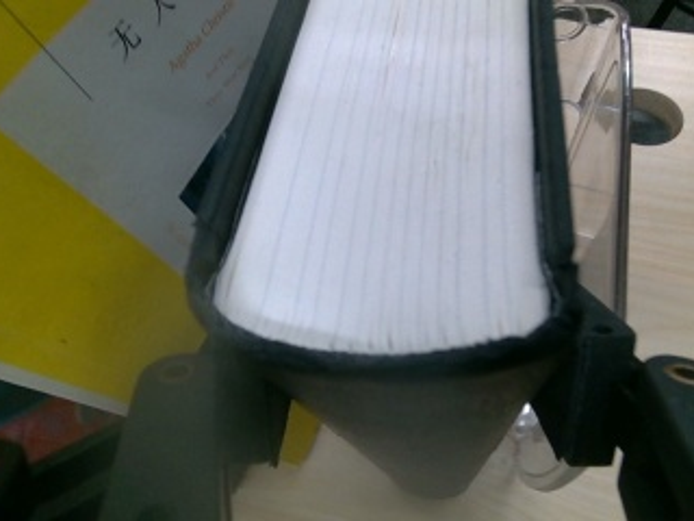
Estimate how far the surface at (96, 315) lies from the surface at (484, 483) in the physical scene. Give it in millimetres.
193 millimetres
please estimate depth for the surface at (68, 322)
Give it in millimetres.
It's about 109 millimetres away.
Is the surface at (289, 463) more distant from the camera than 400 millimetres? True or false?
false
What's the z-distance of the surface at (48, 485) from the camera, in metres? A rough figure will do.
That's 0.07 metres.
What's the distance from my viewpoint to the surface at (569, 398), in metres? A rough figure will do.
The depth is 0.08 metres.
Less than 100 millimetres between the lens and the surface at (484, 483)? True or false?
false
